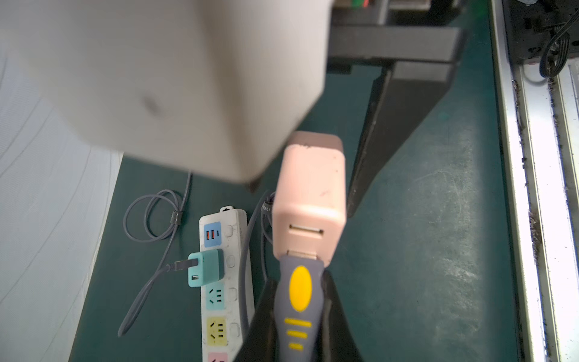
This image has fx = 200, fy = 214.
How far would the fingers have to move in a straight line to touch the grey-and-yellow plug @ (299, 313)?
Close to 3.5 cm.

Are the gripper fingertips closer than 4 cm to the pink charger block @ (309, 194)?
no

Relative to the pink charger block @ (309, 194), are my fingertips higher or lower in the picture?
The fingertips are lower in the picture.

